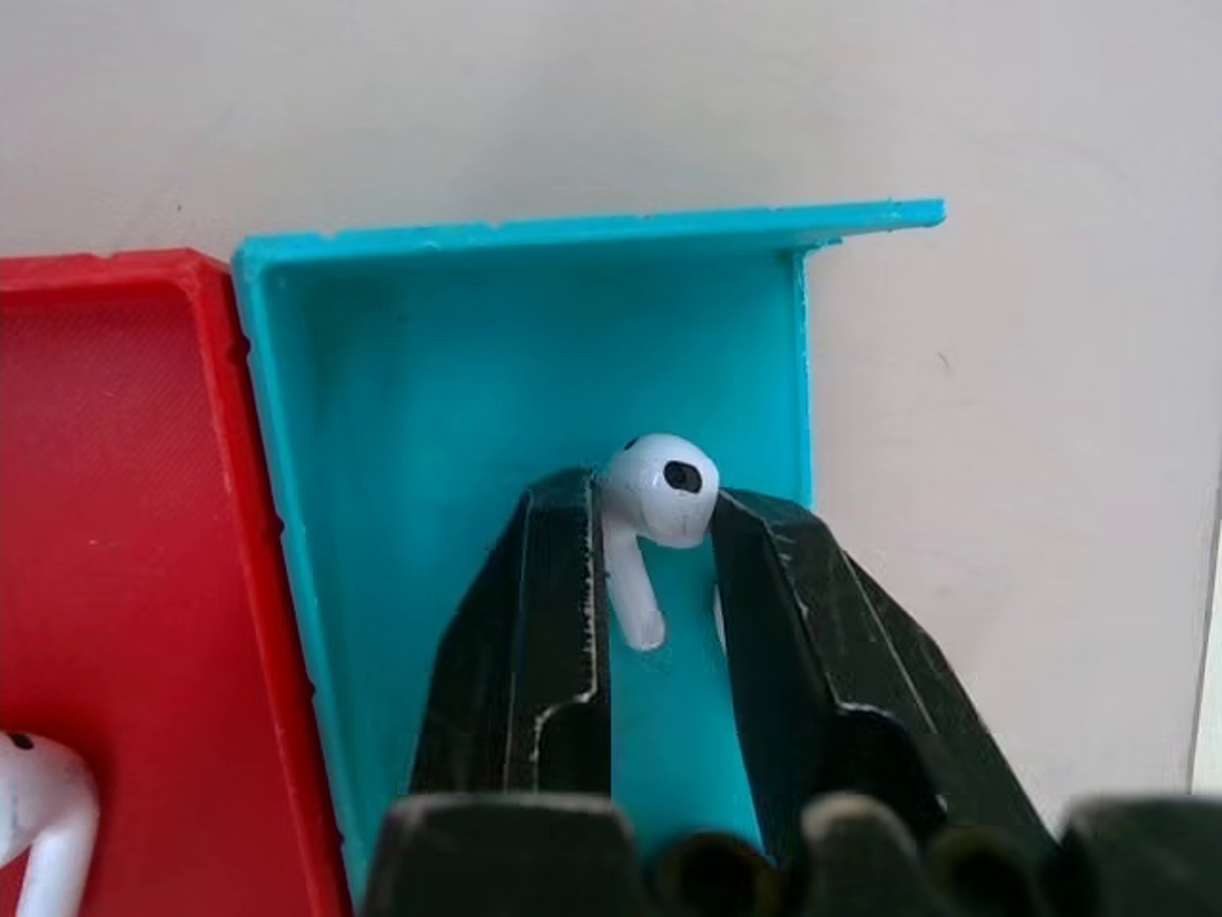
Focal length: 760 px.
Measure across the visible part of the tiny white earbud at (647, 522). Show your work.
Real span ≈ 2.6 cm
Endpoints: (617, 615), (675, 439)
Apparent span = √((675 - 617)² + (615 - 439)²) = 185 px
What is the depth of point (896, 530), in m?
0.14
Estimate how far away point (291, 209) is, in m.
0.10
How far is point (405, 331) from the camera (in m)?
0.10
